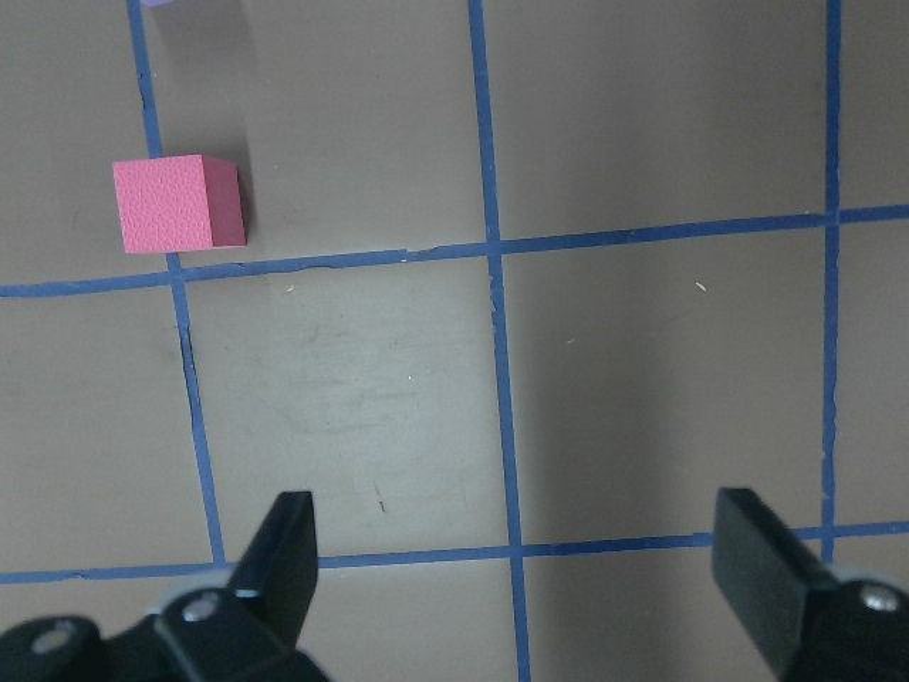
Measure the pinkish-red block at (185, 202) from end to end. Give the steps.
Physical size ~ 7.7 cm
Opposite edges: (119, 209), (238, 198)
Size in pixels = sqrt((238 - 119)**2 + (209 - 198)**2) = 120 px
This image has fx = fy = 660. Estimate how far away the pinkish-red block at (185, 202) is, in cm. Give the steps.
Distance from the camera = focal length * physical size / size in pixels = 660 * 7.7 / 120 = 42.4 cm
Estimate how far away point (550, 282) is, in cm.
48.6
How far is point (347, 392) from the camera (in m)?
0.510
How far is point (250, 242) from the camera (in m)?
0.493
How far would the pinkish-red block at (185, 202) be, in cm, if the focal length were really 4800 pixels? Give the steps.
Distance from the camera = focal length * physical size / size in pixels = 4800 * 7.7 / 120 = 308.0 cm
